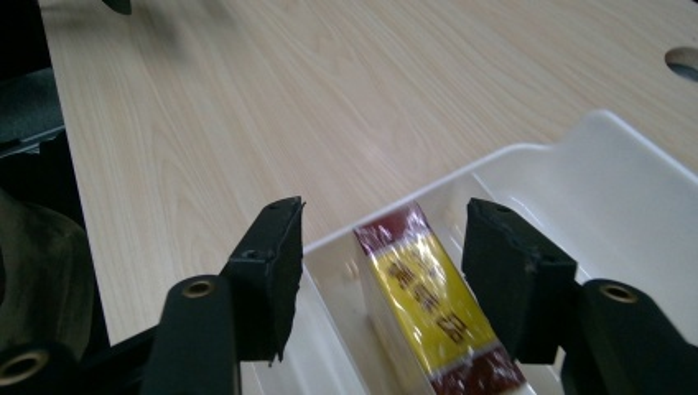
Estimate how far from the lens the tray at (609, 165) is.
18.4 cm
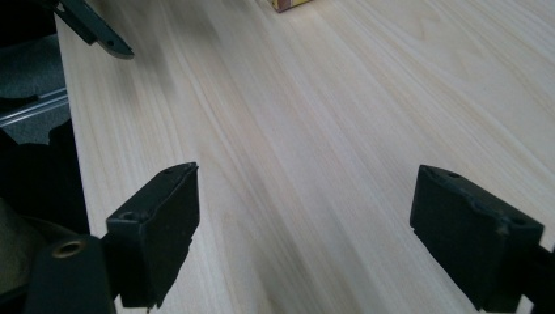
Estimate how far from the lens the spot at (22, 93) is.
104.0 cm
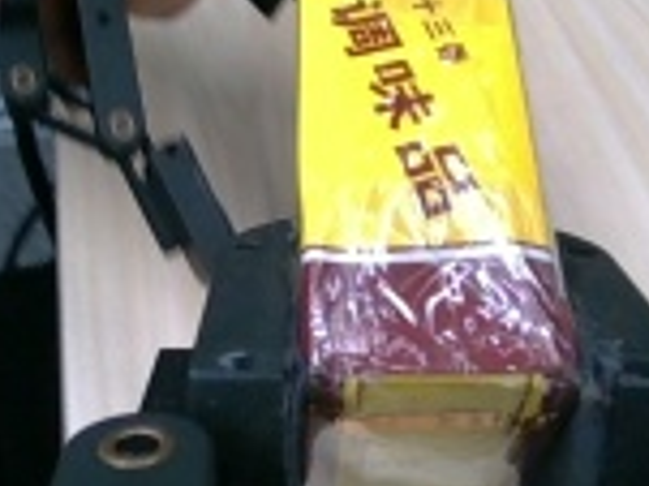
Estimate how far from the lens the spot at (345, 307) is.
7.8 cm
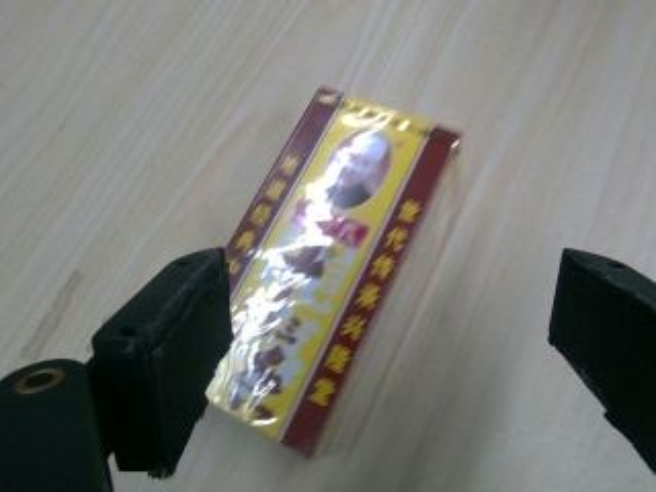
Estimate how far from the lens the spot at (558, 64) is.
18.7 cm
